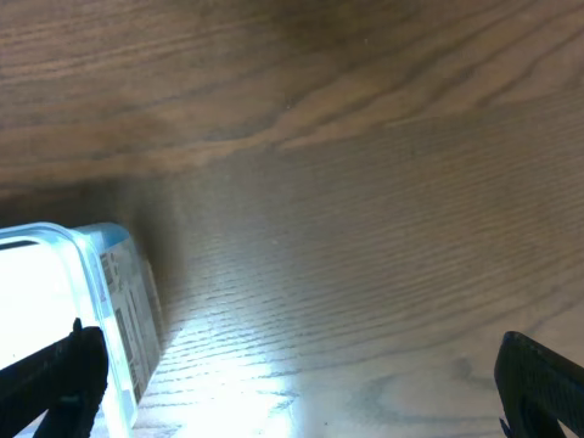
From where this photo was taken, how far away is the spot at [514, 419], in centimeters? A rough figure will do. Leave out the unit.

9

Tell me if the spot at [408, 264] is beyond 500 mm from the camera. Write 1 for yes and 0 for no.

0

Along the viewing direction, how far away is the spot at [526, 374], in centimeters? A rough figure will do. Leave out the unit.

8

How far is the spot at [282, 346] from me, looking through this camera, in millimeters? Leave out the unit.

289

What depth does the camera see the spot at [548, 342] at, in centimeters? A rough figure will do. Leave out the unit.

30

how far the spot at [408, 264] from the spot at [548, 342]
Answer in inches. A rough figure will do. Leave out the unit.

5

